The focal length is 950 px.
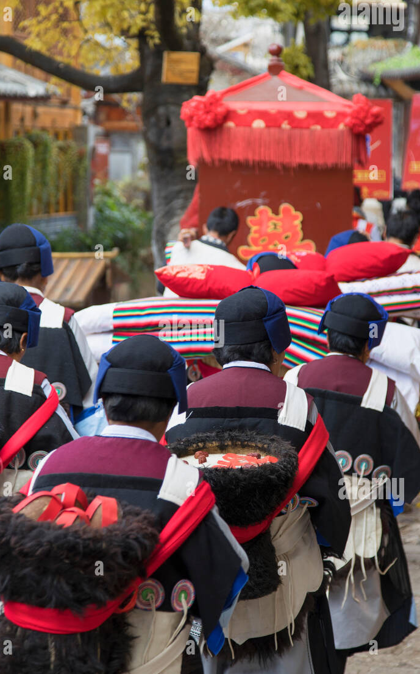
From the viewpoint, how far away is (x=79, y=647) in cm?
220

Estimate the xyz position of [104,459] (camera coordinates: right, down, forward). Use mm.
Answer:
(-266, 309, 2387)

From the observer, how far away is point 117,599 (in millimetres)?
2228

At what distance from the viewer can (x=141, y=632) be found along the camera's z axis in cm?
240

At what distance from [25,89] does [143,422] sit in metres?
12.5

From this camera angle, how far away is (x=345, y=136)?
6.82 metres

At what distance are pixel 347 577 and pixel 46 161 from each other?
44.6 feet

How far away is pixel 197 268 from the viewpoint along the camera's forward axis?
5.00 meters

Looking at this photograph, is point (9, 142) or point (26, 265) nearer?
point (26, 265)

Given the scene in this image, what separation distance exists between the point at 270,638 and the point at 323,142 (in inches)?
181

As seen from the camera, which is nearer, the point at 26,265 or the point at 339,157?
the point at 26,265

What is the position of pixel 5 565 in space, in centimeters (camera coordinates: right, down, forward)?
(-47, 53, 217)

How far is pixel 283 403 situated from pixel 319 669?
35.2 inches

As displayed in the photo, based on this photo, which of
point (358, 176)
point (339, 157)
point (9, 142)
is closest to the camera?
point (339, 157)

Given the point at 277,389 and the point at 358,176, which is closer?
the point at 277,389

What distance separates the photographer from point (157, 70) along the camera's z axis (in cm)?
998

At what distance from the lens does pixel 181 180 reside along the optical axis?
398 inches

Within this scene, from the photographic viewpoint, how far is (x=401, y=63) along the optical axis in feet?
68.4

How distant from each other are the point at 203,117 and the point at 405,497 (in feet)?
12.1

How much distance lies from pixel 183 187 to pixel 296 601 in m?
7.49

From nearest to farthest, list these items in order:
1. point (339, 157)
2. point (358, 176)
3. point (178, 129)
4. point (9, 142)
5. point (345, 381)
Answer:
point (345, 381) < point (339, 157) < point (178, 129) < point (358, 176) < point (9, 142)

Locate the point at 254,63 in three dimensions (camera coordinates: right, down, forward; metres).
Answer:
(1.66, -10.25, 35.86)

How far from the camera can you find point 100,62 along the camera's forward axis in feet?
42.5
